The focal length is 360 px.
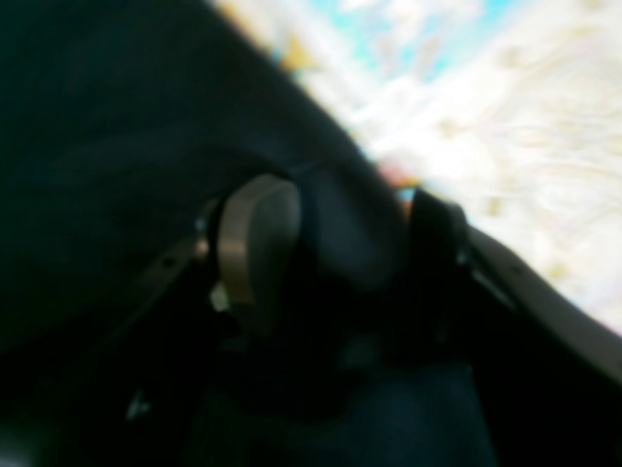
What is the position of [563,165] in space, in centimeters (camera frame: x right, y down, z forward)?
(9.5, -2.6, 12.5)

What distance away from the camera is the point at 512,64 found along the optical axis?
4.89 inches

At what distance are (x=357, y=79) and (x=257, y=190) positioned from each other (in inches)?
2.55

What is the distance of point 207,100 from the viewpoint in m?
0.123

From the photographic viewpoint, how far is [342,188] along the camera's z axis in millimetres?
119

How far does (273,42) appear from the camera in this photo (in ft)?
0.428

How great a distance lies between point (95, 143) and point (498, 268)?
13.1cm

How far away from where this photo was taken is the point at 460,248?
81 mm

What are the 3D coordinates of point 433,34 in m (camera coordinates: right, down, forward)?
(0.045, -0.073, 0.126)

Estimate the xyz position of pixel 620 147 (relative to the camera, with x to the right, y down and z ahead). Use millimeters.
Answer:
(116, -32, 123)

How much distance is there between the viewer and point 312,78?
131 mm

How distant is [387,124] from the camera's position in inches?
5.12

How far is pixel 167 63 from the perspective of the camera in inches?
4.92

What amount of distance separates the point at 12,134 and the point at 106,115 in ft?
0.110

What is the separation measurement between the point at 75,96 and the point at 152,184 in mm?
38

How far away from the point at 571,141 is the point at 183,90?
140mm

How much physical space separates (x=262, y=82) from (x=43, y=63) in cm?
7.3

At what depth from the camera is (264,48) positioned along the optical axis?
13.1 cm
